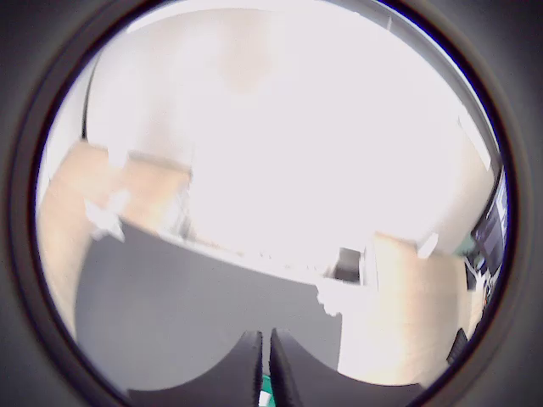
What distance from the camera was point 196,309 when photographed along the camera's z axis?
0.25 m

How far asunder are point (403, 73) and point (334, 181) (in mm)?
219

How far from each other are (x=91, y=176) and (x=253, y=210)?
13.56 inches

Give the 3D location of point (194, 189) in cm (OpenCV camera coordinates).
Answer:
(-12.7, -3.3, 36.9)

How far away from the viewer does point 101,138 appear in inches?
12.73

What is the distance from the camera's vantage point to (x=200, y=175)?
1.165ft

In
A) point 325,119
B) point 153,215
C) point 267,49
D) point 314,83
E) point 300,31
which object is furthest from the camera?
point 153,215

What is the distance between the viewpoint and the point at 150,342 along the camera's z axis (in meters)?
0.19

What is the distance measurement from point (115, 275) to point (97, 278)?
0.127ft

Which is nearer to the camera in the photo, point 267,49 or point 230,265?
point 267,49

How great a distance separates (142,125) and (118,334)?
1.071 ft

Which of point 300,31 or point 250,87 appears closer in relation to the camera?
point 300,31

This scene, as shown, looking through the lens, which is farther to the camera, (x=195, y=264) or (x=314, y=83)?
(x=195, y=264)

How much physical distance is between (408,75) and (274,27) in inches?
7.08

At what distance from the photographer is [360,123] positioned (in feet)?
0.90

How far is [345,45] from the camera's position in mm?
191

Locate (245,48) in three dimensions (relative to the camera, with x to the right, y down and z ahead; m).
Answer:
(-0.034, -0.195, 0.215)

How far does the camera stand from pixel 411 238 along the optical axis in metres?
0.42

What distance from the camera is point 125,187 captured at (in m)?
0.33

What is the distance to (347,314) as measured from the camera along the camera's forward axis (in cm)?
30.0

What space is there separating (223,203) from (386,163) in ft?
0.86

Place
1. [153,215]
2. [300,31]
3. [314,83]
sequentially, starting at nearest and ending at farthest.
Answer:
[300,31], [314,83], [153,215]

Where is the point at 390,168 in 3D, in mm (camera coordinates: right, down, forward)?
(175, -63, 316)
